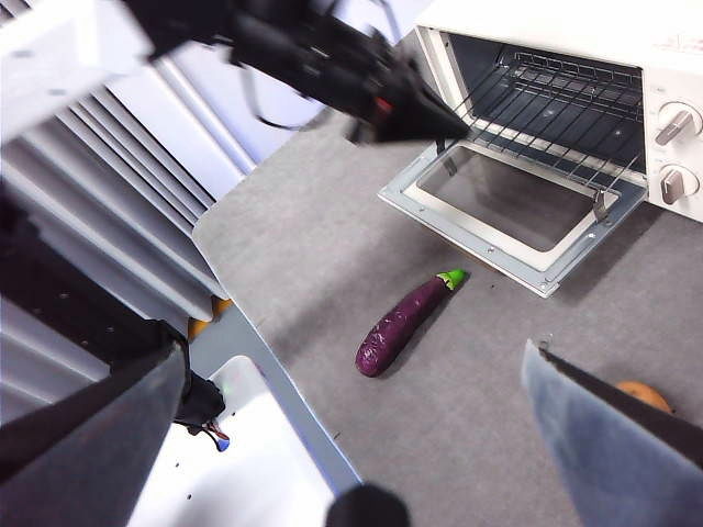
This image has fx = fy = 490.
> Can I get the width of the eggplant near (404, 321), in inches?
1.4in
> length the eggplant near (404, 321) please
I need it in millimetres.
159mm
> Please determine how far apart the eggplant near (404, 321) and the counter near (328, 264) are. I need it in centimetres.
19.4cm
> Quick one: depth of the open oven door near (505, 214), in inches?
24.8in
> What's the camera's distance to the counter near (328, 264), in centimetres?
71.6cm
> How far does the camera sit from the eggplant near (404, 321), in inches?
22.1in
